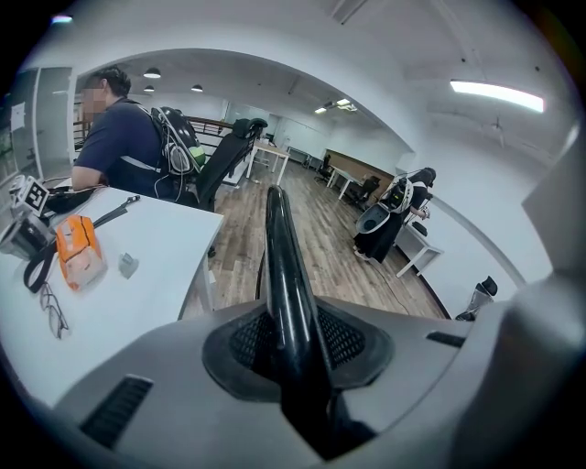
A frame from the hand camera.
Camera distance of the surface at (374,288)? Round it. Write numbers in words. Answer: Five feet
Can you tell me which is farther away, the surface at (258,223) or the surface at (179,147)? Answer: The surface at (258,223)
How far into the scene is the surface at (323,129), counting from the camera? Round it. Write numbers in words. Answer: Seventeen feet
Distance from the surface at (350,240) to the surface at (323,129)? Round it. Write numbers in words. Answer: Eighteen feet
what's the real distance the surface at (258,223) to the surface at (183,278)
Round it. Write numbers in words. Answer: Five feet
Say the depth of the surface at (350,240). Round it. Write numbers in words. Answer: Eight feet
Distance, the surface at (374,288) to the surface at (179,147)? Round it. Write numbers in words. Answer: Seven feet
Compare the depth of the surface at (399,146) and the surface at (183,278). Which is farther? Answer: The surface at (399,146)
